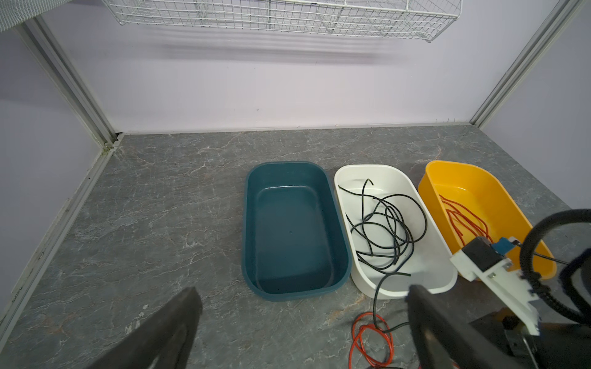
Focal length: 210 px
[request] Pushing the white bin near [429, 267] from its left side in the image, would it travel toward the middle or the edge of the photo?
[reply] the edge
[request] If you kept only the pixel columns with index above width / 2, would the part of the white bin near [429, 267] still be visible?
[reply] yes
